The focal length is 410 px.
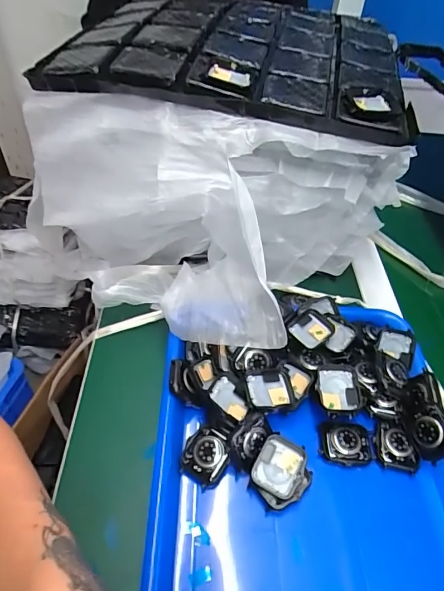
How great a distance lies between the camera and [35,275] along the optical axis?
985mm

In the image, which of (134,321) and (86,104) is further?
(134,321)

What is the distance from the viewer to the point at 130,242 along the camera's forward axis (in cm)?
45.5

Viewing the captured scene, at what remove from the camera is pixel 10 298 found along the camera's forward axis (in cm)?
104.5

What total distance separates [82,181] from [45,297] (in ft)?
2.366

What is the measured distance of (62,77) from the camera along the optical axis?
36.3cm

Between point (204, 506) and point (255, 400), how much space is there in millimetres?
93

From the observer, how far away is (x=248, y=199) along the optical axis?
1.168 feet

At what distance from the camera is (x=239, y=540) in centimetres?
31.5

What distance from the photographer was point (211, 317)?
1.240ft

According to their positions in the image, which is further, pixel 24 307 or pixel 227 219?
pixel 24 307

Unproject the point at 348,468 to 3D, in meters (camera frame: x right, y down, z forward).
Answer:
(0.107, 0.147, 0.345)

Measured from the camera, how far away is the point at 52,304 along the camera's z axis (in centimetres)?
106.1

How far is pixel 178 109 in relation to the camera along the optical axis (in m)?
0.356

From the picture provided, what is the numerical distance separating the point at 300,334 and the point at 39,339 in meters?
0.875

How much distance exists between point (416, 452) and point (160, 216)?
305mm

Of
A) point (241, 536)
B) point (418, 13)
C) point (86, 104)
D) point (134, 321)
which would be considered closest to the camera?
point (241, 536)

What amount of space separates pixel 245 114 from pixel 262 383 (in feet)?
0.763

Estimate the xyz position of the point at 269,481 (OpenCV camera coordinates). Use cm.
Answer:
(3.8, 14.9, 32.6)

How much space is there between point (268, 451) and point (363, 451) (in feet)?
0.273

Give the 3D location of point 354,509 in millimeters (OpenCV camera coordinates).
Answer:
(108, 174, 330)

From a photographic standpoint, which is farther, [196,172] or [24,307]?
[24,307]

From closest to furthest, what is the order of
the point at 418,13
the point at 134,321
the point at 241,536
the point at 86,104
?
the point at 241,536 → the point at 86,104 → the point at 134,321 → the point at 418,13
